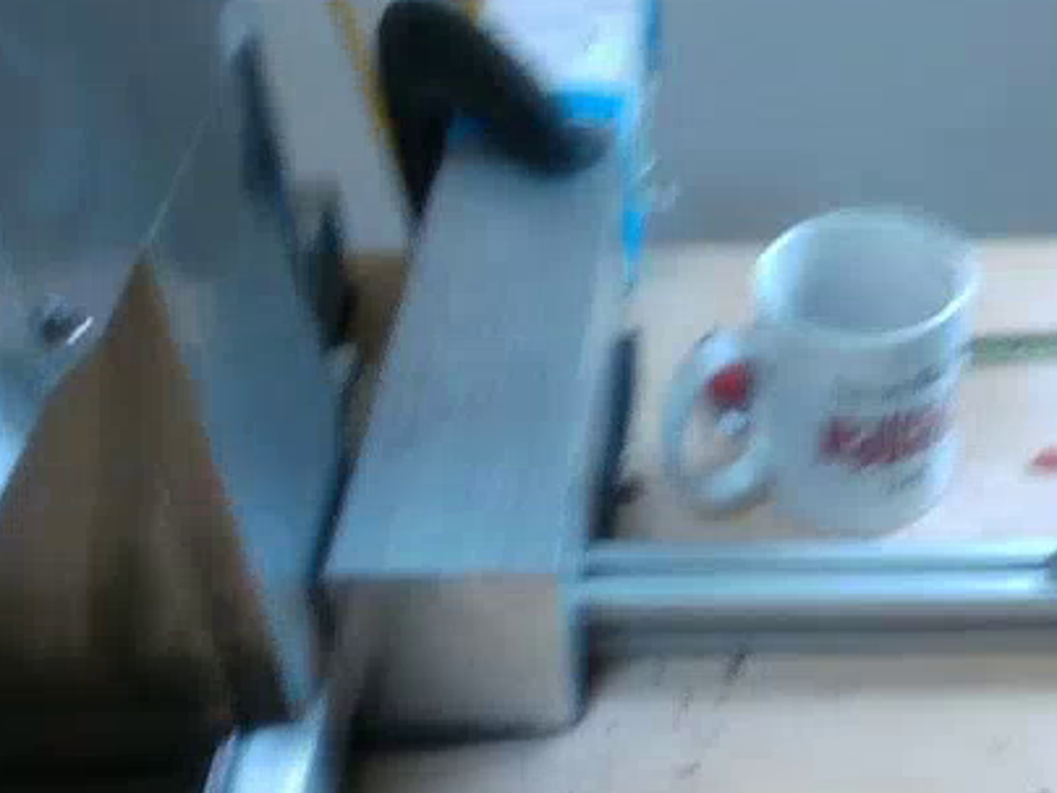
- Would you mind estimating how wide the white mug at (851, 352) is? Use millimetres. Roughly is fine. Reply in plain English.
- 102 mm
